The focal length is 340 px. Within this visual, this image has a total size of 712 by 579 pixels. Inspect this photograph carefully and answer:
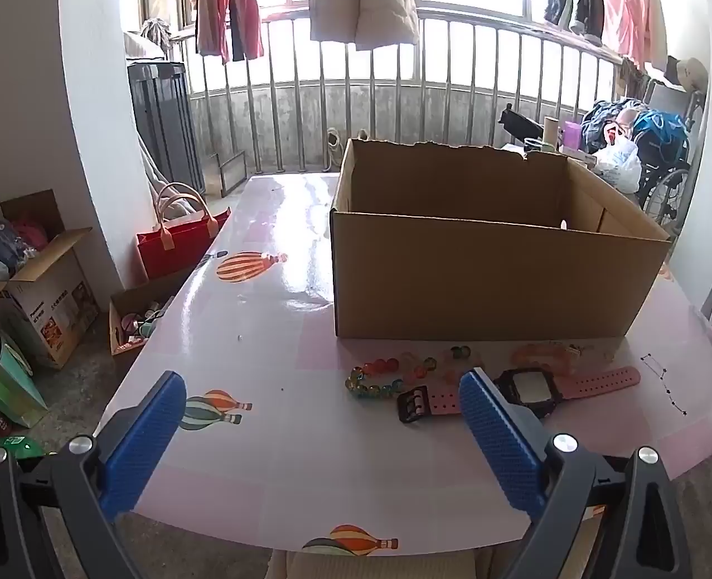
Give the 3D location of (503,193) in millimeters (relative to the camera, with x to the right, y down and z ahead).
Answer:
(195, -123, 406)

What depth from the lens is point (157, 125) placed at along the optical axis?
104.9 cm

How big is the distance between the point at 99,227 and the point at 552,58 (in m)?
2.41

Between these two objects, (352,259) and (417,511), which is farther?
(352,259)

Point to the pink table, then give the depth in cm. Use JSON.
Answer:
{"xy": [277, 327], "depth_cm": 29.5}

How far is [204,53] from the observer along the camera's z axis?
107.9cm

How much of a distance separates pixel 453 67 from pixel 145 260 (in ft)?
6.06

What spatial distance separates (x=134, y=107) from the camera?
0.89 meters

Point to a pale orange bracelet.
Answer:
(542, 355)

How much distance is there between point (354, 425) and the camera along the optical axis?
21.8 centimetres

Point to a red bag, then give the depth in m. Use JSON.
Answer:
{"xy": [179, 243], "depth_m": 0.942}

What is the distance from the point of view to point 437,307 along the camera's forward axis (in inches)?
10.04

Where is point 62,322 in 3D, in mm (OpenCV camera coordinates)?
(-893, 111, 759)

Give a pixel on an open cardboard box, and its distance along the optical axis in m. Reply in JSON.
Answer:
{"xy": [489, 276], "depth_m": 0.233}

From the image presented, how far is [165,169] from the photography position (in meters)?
1.15

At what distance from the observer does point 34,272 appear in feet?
1.88

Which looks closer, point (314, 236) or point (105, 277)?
point (314, 236)

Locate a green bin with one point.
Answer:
(1, 377)

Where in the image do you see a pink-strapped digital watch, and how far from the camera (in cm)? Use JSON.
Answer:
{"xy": [533, 386], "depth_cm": 22.1}

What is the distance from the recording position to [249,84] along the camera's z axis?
1.73 metres

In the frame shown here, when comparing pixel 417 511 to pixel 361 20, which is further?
pixel 361 20

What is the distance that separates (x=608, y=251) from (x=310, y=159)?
6.755 feet

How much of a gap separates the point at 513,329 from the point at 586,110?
227.2 centimetres
